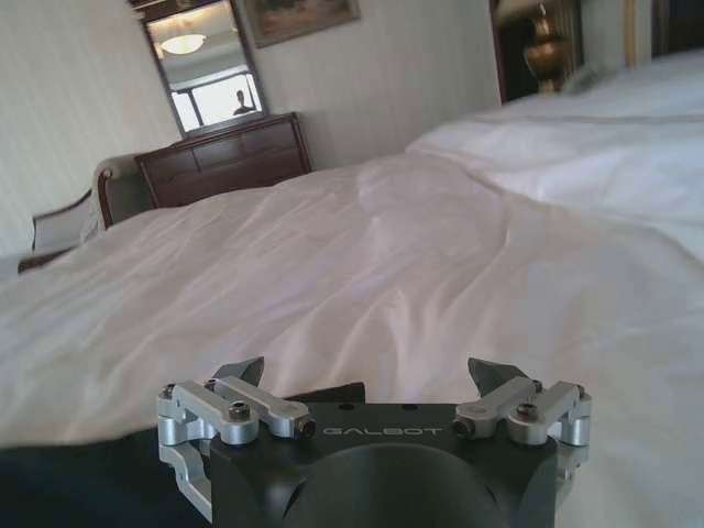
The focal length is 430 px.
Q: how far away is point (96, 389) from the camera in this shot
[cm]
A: 41.1 centimetres
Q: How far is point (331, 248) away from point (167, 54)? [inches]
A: 126.7 inches
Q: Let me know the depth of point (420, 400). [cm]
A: 29.5 centimetres
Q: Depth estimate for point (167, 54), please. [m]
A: 3.152 metres
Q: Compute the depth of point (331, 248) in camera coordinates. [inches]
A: 25.5 inches
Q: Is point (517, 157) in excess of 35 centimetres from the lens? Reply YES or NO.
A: YES
